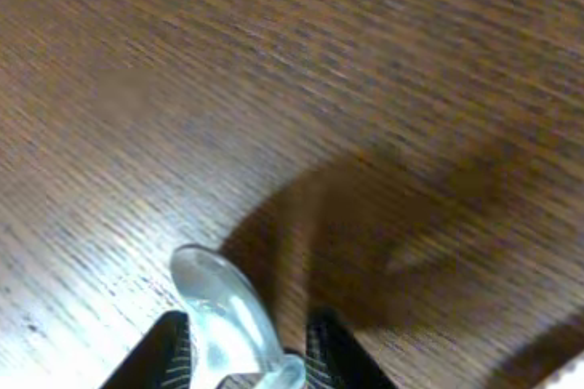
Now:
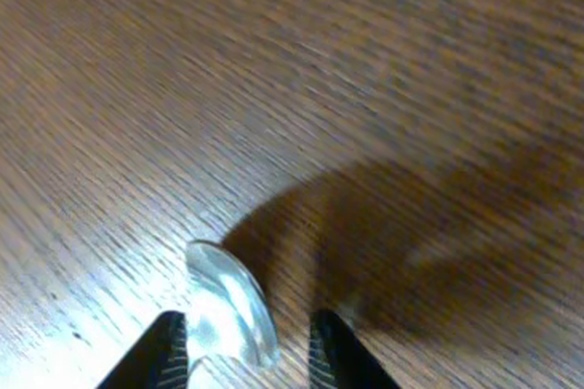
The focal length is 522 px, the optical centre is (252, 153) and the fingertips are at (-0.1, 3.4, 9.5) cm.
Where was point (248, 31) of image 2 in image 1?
[187, 15]
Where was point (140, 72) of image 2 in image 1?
[84, 60]
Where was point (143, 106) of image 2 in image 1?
[89, 94]
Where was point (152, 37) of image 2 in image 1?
[95, 24]
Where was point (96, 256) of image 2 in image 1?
[51, 248]
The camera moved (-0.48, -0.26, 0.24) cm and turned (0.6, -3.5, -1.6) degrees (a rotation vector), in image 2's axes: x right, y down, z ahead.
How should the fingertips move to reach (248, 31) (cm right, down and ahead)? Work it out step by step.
Match in image 1: (187, 15)
Lens distortion: small
Without the rotation = (187, 15) rotated by (-0.6, 3.5, 1.6) degrees = (223, 20)
Shift in x = 223 − 248 = -25 px
Pixels from centre = 223 − 252 = -29 px
Depth = (focal length × move right − pixels from centre × move ahead) / shift = (522 × (-0.48) − (-29) × 0.24) / (-25) = (-250.56 − (-6.96)) / (-25) = -243.6 / (-25) = 9.7 cm
Right of the camera = (x − centre x) × depth / focal length = (248 − 252) × 9.7 / 522 = -0.1 cm
Down from the camera = (y − centre y) × depth / focal length = (31 − 153) × 9.7 / 522 = -2.3 cm
From the fingertips = (right, down, depth) − fingertips = (-0.1, -2.3, 9.7) − (-0.1, 3.4, 9.5) = (0.0, -5.7, 0.2) cm
Between the fingers? no
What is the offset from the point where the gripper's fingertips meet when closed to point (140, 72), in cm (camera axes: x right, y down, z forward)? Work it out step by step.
Match in image 1: (84, 60)
Lens distortion: small
Without the rotation = (84, 60) rotated by (-0.6, 3.5, 1.6) degrees = (121, 63)
Shift in x = 121 − 140 = -19 px
Pixels from centre = 121 − 252 = -131 px
Depth = (focal length × move right − pixels from centre × move ahead) / shift = (522 × (-0.48) − (-131) × 0.24) / (-19) = (-250.56 − (-31.44)) / (-19) = -219.12 / (-19) = 11.5 cm
Right of the camera = (x − centre x) × depth / focal length = (140 − 252) × 11.5 / 522 = -2.5 cm
Down from the camera = (y − centre y) × depth / focal length = (72 − 153) × 11.5 / 522 = -1.8 cm
From the fingertips = (right, down, depth) − fingertips = (-2.5, -1.8, 11.5) − (-0.1, 3.4, 9.5) = (-2.4, -5.2, 2.0) cm
Between the fingers? no
